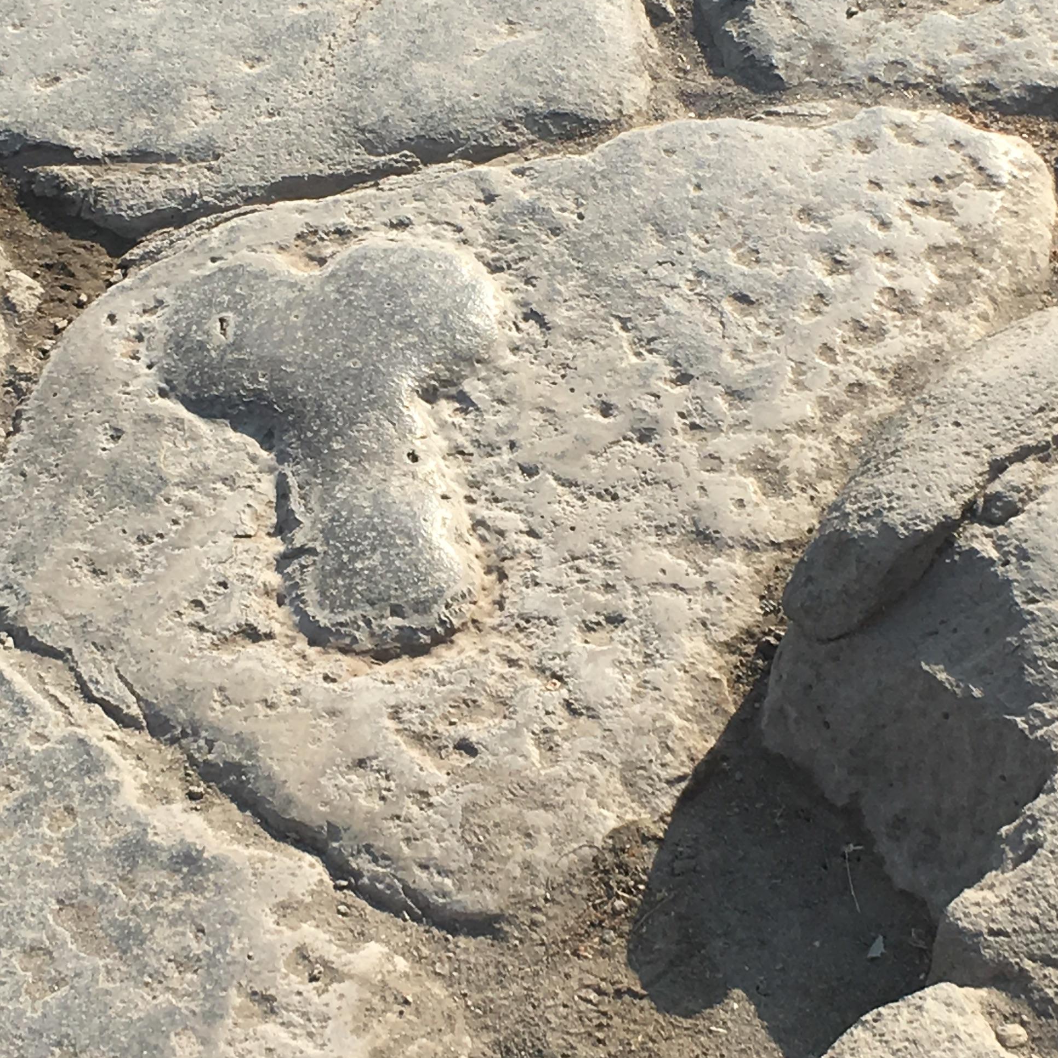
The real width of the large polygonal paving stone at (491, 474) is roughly 38.8 cm.
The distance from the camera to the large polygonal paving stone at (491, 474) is 185.5 cm.
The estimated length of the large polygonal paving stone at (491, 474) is 61.4 cm.
